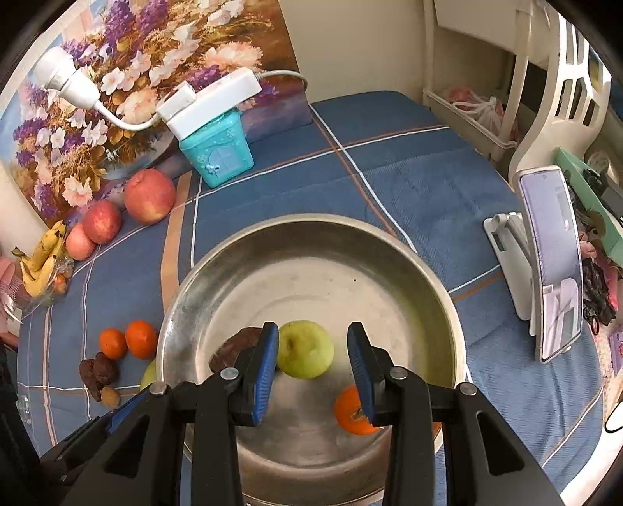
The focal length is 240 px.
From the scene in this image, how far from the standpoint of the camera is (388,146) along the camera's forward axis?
0.269 meters

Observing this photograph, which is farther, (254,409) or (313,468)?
(313,468)

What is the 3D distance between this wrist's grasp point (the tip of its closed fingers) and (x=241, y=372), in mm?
57

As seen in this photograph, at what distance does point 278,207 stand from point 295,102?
188 millimetres

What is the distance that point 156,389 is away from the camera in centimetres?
6.2

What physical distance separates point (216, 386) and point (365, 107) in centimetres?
42.4

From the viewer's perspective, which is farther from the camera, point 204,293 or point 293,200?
point 293,200

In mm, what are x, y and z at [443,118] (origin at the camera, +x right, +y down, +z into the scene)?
(249, -278, 333)

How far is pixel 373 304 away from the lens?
183 mm

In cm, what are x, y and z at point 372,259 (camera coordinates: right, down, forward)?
(4.9, -0.7, 18.5)

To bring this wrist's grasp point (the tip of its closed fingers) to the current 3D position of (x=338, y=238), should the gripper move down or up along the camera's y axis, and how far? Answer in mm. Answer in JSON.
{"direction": "up", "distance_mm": 60}

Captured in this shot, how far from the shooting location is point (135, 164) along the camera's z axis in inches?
11.09

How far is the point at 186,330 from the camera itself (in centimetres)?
18.3

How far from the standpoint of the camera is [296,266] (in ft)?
0.686

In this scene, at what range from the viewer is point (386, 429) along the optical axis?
13.6 cm

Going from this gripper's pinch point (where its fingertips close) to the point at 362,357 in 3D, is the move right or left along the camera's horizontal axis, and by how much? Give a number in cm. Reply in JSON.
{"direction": "right", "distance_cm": 1.9}

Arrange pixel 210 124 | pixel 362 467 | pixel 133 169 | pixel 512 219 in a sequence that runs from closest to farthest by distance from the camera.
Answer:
pixel 362 467, pixel 512 219, pixel 210 124, pixel 133 169

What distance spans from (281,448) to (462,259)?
22.1cm

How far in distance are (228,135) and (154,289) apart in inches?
7.68

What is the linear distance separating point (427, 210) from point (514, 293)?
0.393 ft

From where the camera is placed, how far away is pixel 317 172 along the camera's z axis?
0.263m

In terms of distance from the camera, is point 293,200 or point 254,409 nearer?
point 254,409

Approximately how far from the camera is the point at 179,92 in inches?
6.86

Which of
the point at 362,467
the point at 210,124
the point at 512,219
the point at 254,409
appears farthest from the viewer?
the point at 210,124

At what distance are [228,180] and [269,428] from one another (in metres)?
0.286

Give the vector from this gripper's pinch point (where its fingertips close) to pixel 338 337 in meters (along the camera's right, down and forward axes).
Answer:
(0.020, 0.018, 0.049)

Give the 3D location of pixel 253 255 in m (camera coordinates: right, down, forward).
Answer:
(-0.050, -0.011, 0.206)
